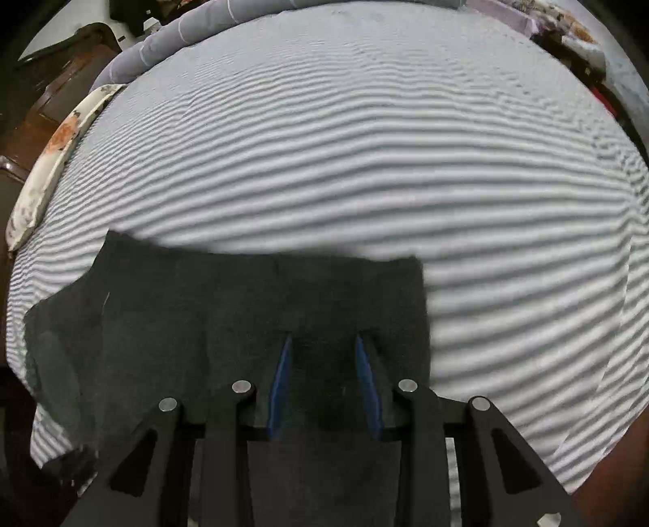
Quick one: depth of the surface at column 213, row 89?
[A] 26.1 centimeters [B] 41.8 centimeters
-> A
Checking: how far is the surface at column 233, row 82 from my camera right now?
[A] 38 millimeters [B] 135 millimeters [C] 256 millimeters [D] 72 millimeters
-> C
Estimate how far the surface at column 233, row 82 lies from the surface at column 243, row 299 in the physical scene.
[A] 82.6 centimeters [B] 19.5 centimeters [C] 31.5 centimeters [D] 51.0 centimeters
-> C
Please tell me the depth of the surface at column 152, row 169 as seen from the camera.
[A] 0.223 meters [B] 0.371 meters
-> A
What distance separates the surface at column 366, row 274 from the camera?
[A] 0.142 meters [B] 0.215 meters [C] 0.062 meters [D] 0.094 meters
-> A
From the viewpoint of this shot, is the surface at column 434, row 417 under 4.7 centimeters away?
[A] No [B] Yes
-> A
